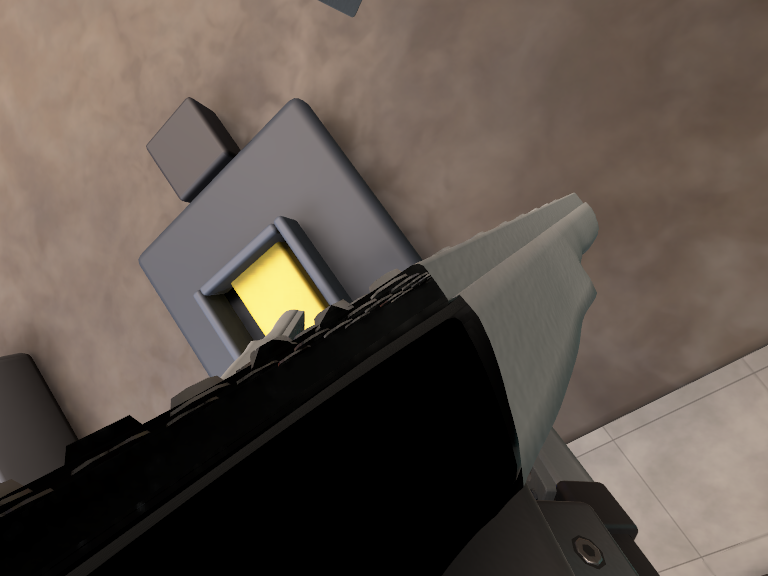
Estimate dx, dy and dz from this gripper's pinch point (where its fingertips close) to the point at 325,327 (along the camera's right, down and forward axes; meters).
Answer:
(0.000, -0.021, -0.145)

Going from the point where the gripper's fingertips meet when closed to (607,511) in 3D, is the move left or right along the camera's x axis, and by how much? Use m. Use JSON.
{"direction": "right", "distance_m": 0.054}

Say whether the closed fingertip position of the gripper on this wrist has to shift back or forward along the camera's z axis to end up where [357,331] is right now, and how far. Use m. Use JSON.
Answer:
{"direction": "back", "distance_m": 0.132}

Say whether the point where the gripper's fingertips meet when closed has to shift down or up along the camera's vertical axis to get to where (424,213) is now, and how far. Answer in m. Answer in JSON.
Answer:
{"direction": "up", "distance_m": 0.079}

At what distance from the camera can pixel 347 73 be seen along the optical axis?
22.6cm

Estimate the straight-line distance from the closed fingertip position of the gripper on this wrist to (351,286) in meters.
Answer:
0.048

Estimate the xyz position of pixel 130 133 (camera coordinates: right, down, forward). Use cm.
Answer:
(-24.3, -14.8, 28.1)

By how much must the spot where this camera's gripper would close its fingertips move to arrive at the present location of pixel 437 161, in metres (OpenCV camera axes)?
(0.043, -0.116, 0.047)

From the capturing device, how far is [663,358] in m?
0.189

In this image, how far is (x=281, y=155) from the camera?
0.210 meters

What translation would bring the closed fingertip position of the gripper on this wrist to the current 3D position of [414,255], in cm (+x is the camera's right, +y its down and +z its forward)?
(2.5, -4.5, 2.9)

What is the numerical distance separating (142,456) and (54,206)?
454 millimetres

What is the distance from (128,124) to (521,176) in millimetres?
358

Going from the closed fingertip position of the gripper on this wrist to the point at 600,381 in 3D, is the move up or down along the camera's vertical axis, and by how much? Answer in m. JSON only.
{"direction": "down", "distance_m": 0.040}

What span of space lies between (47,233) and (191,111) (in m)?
0.244

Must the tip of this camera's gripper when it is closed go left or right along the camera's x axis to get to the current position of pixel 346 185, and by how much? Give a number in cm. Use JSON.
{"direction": "left", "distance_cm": 2.1}

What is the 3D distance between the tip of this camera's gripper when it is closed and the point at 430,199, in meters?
0.110

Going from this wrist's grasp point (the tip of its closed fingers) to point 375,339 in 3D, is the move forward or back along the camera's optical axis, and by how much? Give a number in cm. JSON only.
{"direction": "back", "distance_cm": 13.1}

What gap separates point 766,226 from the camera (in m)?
0.172

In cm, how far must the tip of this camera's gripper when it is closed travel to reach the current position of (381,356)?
14.4
